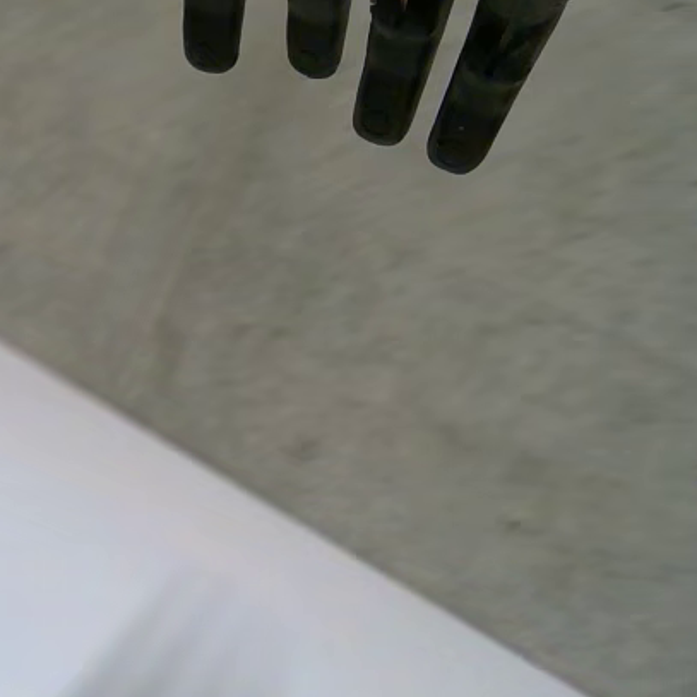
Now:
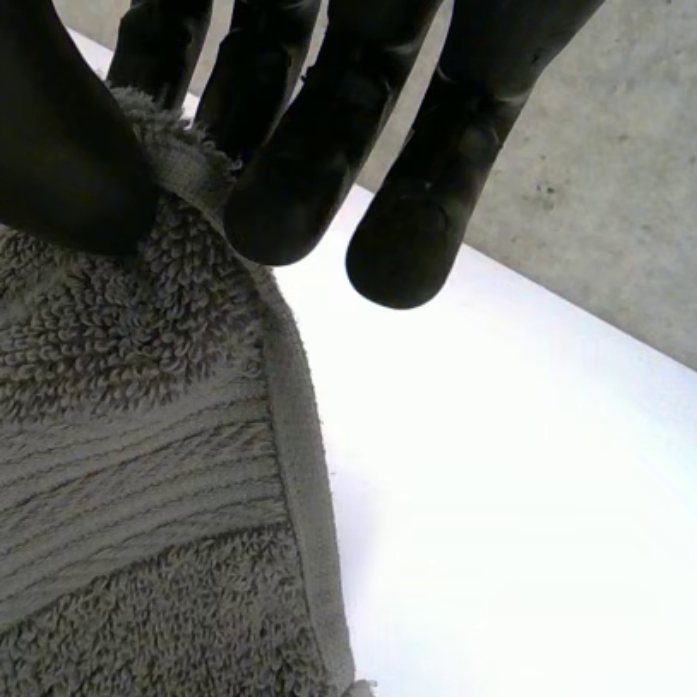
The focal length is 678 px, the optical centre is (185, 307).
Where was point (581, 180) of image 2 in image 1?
[330, 437]
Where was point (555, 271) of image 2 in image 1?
[318, 515]
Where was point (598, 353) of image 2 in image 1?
[351, 602]
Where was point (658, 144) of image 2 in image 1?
[383, 411]
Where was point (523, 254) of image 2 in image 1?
[291, 499]
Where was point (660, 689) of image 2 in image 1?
out of view
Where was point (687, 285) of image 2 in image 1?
[419, 528]
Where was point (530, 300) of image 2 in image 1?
[295, 548]
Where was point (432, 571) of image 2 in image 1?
out of view
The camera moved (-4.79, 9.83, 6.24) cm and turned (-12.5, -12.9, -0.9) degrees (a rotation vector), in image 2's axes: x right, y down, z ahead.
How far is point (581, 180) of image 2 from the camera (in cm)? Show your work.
Same point in image 1: (330, 437)
Lens distortion: small
Corrected for the turn = (330, 437) rotated by (12.5, 12.9, 0.9) degrees = (496, 295)
Shift in y = 295 - 180 = 115 px
Pixels from centre = 295 - 307 = -12 px
Depth = (focal length * move down - pixels from centre * move ahead) / shift = (678 * 9.83 - (-12) * 6.24) / 115 = (6664.74 - (-74.88)) / 115 = 6739.62 / 115 = 58.6 cm
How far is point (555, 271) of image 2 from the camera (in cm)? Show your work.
Same point in image 1: (318, 515)
Lens distortion: small
Corrected for the turn = (318, 515) rotated by (12.5, 12.9, 0.9) degrees = (475, 373)
Shift in y = 373 - 271 = 102 px
Pixels from centre = 373 - 307 = 66 px
Depth = (focal length * move down - pixels from centre * move ahead) / shift = (678 * 9.83 - 66 * 6.24) / 102 = (6664.74 - 411.84) / 102 = 6252.9 / 102 = 61.3 cm
